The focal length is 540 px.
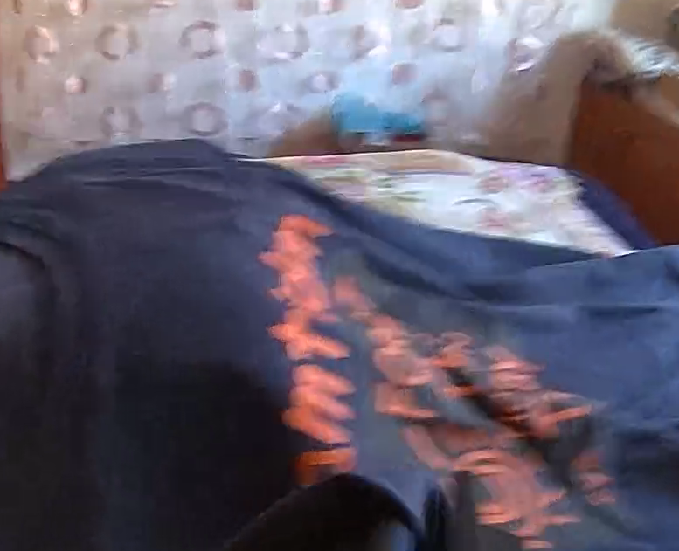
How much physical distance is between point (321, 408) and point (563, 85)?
2276mm

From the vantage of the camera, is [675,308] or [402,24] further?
[402,24]

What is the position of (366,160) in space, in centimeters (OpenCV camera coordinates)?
(6.6, -31.0, 142.8)

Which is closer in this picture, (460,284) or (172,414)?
(172,414)

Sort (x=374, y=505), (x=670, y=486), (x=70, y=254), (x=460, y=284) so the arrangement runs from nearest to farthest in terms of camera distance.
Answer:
1. (x=374, y=505)
2. (x=70, y=254)
3. (x=670, y=486)
4. (x=460, y=284)

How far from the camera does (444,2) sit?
1862mm

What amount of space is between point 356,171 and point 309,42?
0.85 meters

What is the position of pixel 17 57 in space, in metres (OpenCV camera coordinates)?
(-1.280, -0.885, 1.705)

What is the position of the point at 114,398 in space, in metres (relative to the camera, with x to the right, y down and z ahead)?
(-0.083, 0.041, 0.180)

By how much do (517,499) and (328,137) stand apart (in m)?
2.00

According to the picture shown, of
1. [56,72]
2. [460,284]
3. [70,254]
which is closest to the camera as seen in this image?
[70,254]

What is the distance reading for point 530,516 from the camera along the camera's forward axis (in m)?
0.23

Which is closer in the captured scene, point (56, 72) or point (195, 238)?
point (195, 238)

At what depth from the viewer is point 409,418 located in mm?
238

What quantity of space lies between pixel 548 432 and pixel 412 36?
1.96 m

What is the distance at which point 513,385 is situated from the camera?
291 mm

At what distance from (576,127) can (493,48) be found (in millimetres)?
543

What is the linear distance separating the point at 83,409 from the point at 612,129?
219.0 cm

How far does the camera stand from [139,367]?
187 millimetres

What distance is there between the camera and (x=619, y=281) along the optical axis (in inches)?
16.85

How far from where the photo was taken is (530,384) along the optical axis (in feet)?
0.98

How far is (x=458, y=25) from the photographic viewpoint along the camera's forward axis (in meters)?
1.91

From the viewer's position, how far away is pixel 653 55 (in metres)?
1.73
